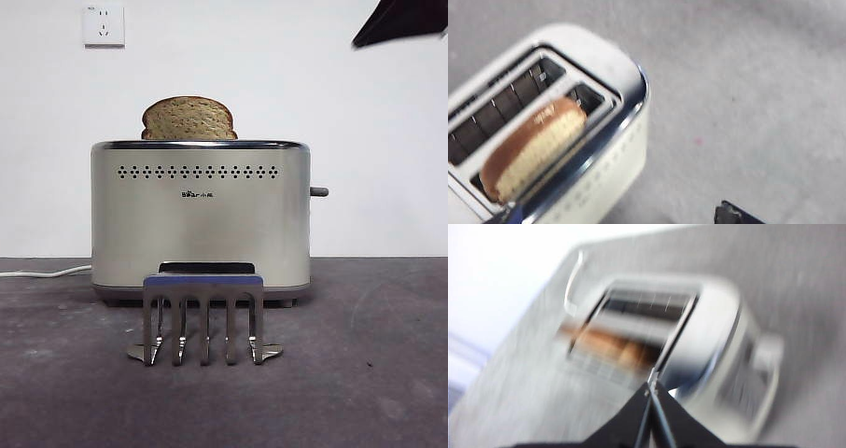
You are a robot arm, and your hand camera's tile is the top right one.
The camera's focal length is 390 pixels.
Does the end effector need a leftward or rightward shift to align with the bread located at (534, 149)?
Left.
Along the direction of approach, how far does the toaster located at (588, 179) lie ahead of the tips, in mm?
211 millimeters.
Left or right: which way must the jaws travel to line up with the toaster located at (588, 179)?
Left.
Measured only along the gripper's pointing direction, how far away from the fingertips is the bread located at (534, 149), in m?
0.189 meters.
